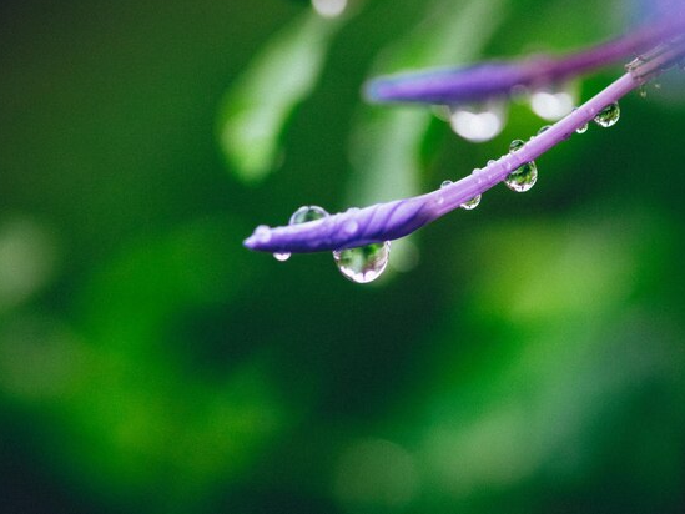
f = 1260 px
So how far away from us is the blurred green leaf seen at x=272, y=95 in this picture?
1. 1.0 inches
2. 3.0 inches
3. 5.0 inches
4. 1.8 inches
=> 3
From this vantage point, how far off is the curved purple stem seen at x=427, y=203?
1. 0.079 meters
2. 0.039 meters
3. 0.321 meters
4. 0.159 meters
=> 1
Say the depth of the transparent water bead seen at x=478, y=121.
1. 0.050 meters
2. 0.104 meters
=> 2
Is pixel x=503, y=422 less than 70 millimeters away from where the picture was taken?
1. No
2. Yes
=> 1
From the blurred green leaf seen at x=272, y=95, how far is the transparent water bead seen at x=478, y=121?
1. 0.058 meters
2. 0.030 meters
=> 2
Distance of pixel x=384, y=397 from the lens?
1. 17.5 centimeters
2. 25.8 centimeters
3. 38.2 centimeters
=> 1
